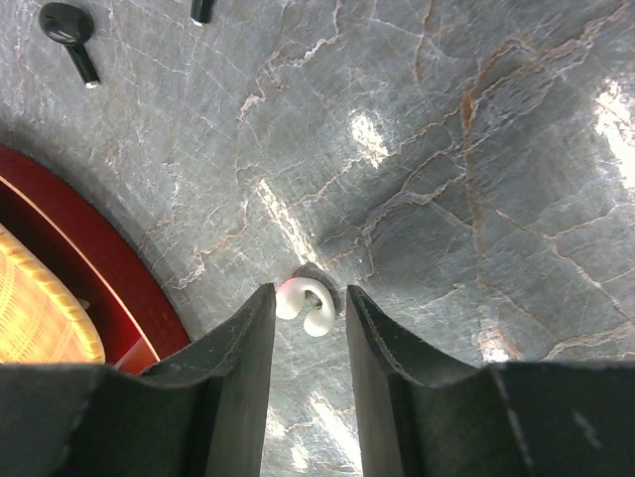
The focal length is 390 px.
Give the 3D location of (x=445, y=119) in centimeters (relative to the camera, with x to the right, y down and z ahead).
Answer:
(3.8, -3.5, 11.3)

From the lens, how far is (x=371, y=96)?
0.394 ft

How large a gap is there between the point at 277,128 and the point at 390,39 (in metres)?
0.050

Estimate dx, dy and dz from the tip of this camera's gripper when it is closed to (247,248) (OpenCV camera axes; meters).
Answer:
(-0.029, -0.016, 0.028)

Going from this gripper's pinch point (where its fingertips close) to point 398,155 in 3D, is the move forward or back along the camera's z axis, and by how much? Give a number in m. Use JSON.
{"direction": "back", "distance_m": 0.024}

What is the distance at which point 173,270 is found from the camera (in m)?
0.212

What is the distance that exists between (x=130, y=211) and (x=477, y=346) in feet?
0.585

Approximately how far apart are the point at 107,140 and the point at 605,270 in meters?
0.208

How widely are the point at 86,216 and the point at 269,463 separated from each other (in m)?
0.202

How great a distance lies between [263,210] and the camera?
0.531ft

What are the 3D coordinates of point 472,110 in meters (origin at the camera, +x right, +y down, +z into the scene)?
(0.044, -0.036, 0.109)

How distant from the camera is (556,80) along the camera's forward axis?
9.7 centimetres

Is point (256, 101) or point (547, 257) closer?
point (547, 257)

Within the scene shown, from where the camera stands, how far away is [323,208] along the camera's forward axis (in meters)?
0.148

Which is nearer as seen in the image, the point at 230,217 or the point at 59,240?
the point at 230,217

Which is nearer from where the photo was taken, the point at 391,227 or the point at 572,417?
the point at 572,417

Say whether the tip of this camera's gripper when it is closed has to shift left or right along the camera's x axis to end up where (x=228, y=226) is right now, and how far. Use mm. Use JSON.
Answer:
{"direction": "left", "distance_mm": 37}

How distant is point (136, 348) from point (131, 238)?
10.0 centimetres

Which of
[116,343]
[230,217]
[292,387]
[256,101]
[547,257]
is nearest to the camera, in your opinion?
[547,257]

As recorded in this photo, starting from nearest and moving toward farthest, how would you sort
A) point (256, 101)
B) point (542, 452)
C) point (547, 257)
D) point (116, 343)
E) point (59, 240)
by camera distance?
point (542, 452)
point (547, 257)
point (256, 101)
point (59, 240)
point (116, 343)

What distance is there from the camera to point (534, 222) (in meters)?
0.115

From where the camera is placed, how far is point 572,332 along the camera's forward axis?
12.6 centimetres

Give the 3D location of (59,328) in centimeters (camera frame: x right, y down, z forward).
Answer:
(-19.3, 6.7, 28.8)

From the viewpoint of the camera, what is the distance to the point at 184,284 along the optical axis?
213mm

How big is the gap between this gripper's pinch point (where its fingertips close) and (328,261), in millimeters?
17

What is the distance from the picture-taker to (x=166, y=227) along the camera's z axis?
197 millimetres

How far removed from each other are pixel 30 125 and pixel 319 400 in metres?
0.217
